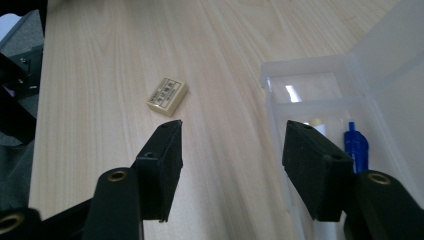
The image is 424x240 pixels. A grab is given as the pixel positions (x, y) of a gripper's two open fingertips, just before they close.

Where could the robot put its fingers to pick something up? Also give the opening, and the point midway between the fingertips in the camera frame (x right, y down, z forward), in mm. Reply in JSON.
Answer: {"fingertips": [[305, 84], [321, 125]], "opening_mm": 41, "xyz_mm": [86, -13, 183]}

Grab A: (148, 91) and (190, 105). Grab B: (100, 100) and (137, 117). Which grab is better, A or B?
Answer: A

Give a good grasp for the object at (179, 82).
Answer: [[149, 90], [190, 106]]

